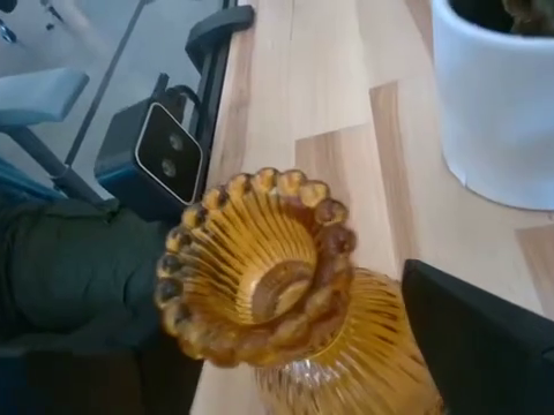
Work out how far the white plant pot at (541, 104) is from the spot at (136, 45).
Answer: 269.8 centimetres
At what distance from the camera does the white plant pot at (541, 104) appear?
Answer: 9.9 centimetres
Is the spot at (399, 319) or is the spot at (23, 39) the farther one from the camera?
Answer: The spot at (23, 39)
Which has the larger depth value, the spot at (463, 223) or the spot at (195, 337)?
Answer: The spot at (463, 223)
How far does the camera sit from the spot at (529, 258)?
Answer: 13.1 centimetres
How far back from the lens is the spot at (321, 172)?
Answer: 18.6 centimetres
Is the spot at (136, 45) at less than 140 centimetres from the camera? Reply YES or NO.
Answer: NO
